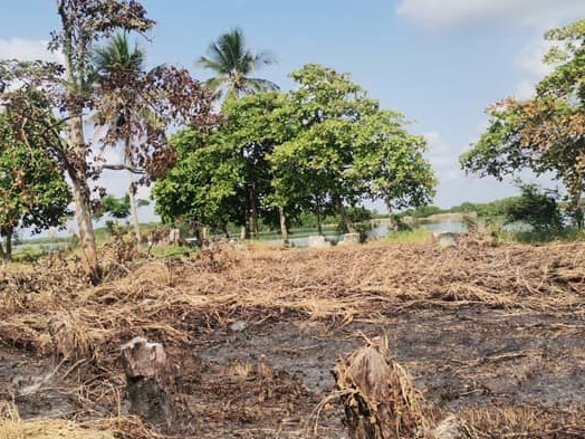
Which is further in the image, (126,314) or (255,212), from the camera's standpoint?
(255,212)

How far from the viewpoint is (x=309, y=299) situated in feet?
24.8

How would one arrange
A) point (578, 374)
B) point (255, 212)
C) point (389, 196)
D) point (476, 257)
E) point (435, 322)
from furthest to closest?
point (255, 212), point (389, 196), point (476, 257), point (435, 322), point (578, 374)

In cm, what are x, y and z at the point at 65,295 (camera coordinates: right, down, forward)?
(-372, 125, 895)

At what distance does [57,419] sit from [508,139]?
13.5 metres

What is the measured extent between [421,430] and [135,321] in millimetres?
5279

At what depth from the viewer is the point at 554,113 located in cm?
1352

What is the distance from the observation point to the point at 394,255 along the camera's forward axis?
1071 centimetres

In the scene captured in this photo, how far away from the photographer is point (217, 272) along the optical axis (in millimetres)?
10438

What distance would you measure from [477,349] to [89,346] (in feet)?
12.7

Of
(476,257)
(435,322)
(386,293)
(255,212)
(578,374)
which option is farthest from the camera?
(255,212)

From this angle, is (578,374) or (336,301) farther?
(336,301)

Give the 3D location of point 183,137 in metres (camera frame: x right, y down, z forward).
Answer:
(-5.34, -3.98, 27.23)

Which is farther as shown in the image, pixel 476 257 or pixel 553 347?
pixel 476 257

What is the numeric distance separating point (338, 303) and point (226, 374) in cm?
250

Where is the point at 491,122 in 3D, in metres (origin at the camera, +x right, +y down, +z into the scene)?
(5.30, -2.57, 14.99)

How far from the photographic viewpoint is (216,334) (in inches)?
272

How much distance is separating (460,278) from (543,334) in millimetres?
2509

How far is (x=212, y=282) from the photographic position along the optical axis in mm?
9148

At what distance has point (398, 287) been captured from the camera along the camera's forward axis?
799 cm

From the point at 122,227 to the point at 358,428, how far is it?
11.2 meters

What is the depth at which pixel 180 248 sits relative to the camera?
2497cm

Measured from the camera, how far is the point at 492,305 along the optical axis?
702cm
